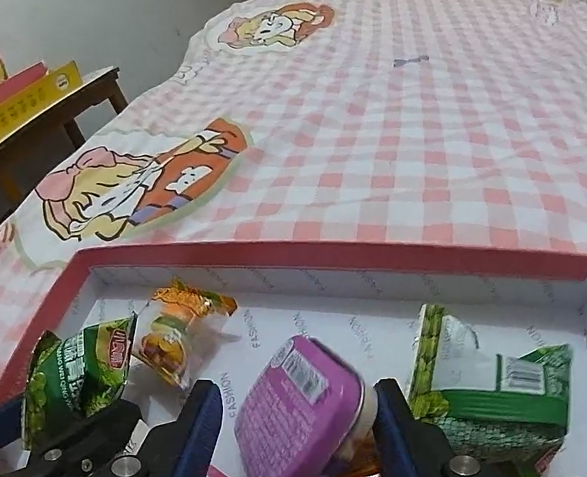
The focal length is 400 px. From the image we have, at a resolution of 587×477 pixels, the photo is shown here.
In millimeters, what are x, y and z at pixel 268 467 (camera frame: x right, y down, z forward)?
(-7, 65, 101)

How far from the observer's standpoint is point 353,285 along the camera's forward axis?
17.6cm

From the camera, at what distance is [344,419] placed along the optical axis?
0.306 feet

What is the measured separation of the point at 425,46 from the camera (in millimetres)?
553

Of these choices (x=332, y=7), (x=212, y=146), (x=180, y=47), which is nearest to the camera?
(x=212, y=146)

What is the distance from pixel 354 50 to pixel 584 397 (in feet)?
1.94

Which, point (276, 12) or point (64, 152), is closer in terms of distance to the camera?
point (276, 12)

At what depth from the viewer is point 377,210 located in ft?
0.78

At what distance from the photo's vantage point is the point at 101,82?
114.3cm

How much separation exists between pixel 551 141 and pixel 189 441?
0.33 meters

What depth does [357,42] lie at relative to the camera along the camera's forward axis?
2.017ft

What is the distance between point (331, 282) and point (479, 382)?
0.09 meters

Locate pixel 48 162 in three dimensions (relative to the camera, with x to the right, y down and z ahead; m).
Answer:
(-0.928, -0.314, 1.311)

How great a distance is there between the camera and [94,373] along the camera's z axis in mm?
142

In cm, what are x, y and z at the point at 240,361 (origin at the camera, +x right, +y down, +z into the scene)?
(-2.4, 5.5, 17.5)

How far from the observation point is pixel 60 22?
1330mm

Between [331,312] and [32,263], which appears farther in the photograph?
[32,263]

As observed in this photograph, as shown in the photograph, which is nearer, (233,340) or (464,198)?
(233,340)

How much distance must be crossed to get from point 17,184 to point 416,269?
3.617 feet

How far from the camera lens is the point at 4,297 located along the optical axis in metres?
0.29

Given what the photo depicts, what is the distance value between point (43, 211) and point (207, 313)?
31.2 centimetres

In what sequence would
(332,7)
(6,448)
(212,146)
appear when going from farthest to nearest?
1. (332,7)
2. (212,146)
3. (6,448)

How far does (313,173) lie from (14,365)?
0.788ft
